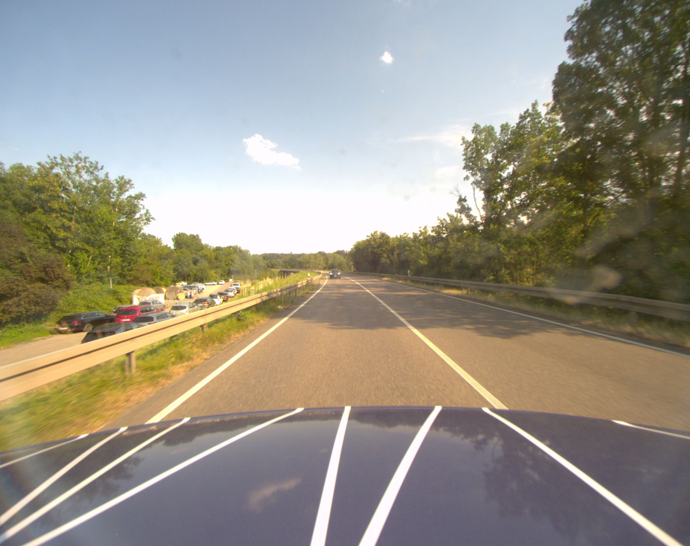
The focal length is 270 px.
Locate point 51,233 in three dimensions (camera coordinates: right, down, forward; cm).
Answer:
(-3346, -450, 3110)

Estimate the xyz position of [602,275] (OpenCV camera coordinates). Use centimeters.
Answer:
(853, 10, 872)

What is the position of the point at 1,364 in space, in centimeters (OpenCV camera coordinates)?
(-1727, 461, 1373)

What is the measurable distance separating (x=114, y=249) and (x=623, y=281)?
50367 mm

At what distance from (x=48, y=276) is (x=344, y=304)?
2364 cm

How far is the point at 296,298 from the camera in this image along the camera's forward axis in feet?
54.7

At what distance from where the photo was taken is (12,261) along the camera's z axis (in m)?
19.2

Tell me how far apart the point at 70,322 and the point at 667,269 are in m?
31.9

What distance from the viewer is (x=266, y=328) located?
26.2 ft

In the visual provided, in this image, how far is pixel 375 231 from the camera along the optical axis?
66213 mm

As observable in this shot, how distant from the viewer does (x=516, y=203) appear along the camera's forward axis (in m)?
17.9

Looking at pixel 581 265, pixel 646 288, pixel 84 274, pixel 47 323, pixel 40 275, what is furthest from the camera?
pixel 84 274

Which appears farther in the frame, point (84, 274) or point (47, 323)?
point (84, 274)

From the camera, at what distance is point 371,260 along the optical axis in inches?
2472

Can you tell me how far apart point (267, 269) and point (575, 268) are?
73.3m

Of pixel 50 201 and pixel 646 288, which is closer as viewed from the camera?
pixel 646 288

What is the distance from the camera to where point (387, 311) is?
1021cm

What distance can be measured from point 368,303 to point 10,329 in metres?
24.6

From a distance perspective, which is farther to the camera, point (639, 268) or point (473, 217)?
point (473, 217)

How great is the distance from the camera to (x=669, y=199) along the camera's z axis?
7.26m

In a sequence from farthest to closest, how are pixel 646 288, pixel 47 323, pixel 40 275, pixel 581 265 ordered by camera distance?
pixel 47 323 > pixel 40 275 > pixel 581 265 > pixel 646 288

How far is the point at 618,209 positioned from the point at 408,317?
7662 mm

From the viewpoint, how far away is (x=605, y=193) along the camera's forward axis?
349 inches
